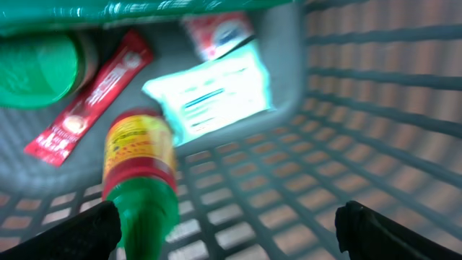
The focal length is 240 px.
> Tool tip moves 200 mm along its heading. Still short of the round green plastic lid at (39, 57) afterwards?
No
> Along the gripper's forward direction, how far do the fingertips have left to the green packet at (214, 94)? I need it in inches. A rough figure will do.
6 in
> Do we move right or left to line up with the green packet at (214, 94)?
Left
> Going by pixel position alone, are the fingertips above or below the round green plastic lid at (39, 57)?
Below
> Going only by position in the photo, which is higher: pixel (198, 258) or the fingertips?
The fingertips
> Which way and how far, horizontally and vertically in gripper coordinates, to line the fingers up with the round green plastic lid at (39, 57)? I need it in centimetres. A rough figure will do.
Left by 12 cm, up by 5 cm
